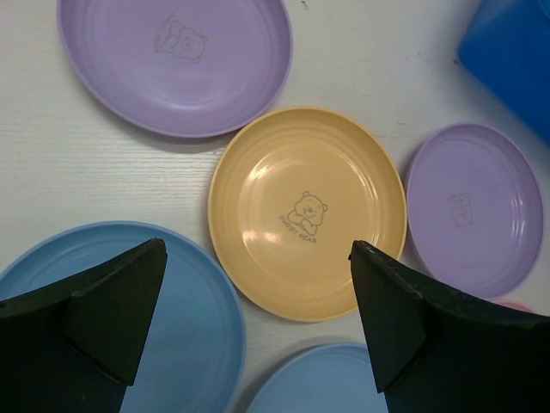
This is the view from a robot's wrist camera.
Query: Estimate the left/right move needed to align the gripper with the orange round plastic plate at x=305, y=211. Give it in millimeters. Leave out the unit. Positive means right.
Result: +41
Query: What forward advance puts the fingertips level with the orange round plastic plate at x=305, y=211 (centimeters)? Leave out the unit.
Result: 12.7
